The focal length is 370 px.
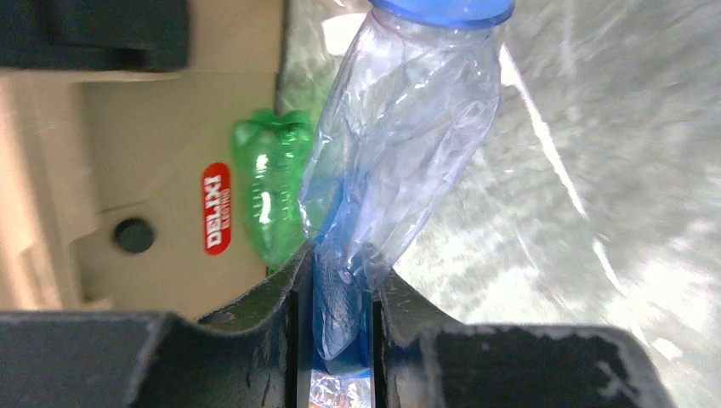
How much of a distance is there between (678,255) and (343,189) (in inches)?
6.66

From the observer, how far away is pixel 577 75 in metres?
0.178

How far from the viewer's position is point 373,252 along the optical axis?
0.375ft

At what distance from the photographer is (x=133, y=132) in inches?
8.01

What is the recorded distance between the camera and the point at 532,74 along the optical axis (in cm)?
18.9

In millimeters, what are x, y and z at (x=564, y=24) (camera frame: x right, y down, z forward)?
(99, -88, 175)

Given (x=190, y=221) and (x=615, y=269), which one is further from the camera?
(x=190, y=221)

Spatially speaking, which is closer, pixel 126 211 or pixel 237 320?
pixel 237 320

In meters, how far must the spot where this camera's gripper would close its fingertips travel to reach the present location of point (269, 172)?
0.121

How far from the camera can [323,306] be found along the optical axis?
118 millimetres

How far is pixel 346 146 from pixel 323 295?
0.048m

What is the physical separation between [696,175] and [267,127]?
9.00 inches

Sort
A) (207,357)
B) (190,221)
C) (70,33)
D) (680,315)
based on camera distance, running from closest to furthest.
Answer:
(207,357), (70,33), (680,315), (190,221)

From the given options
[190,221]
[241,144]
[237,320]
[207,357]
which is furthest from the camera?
[190,221]

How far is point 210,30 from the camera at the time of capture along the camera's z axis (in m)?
0.221

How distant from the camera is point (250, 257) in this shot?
33.5cm

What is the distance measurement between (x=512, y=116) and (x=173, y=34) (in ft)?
0.603

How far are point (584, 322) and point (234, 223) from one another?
0.255 metres

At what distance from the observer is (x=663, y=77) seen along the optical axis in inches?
6.27

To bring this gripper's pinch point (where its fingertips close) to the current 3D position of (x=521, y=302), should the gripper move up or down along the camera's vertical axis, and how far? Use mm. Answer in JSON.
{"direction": "down", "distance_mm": 41}

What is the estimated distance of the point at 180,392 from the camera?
0.124 feet

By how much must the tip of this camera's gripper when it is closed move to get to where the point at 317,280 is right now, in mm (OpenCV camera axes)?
(-8, 6, -30)

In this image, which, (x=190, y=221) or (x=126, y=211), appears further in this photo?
(x=190, y=221)

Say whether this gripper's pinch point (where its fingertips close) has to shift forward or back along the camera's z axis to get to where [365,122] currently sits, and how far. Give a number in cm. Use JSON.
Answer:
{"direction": "back", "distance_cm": 4.3}

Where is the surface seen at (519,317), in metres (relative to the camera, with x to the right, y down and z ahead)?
(0.100, 0.069, 0.228)

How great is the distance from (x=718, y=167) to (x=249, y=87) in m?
0.268

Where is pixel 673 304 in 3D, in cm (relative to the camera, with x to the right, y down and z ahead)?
(15.4, 4.8, 17.8)
